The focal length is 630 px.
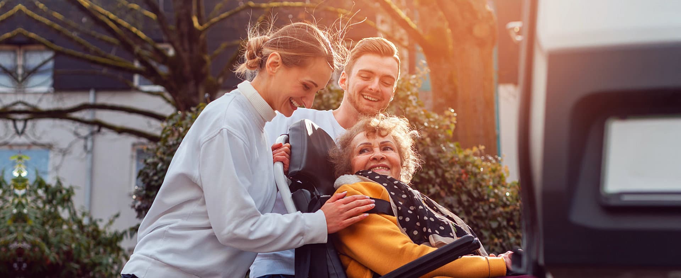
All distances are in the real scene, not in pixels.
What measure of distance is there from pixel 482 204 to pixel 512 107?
9.40 meters

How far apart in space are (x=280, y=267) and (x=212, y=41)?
1539 centimetres

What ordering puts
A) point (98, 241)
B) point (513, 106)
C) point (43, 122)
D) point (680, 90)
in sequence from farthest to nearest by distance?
point (43, 122)
point (513, 106)
point (98, 241)
point (680, 90)

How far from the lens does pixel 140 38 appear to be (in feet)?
35.3

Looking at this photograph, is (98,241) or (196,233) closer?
(196,233)

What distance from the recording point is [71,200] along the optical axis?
7.68 m

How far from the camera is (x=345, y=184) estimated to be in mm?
2498

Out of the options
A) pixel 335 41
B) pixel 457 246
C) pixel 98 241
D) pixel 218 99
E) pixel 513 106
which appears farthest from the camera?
pixel 513 106

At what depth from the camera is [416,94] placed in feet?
19.5

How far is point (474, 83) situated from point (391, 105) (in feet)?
7.08

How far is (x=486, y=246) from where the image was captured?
5270 mm

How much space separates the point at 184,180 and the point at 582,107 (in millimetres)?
1366

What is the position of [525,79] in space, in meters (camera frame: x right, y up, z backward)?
(0.42, 0.13, -1.43)

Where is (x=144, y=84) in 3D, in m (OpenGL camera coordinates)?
(-5.37, 1.51, -17.38)

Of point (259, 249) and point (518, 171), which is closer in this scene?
point (518, 171)

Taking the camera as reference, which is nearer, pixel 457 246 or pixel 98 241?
pixel 457 246

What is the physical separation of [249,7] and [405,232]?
29.1 ft

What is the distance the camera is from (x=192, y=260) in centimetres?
215

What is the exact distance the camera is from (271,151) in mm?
2562

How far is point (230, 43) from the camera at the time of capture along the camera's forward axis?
11953mm

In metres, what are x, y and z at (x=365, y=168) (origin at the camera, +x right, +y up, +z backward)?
(0.11, -0.13, -2.74)

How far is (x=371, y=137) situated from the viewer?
279 centimetres

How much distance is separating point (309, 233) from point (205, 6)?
52.1 ft
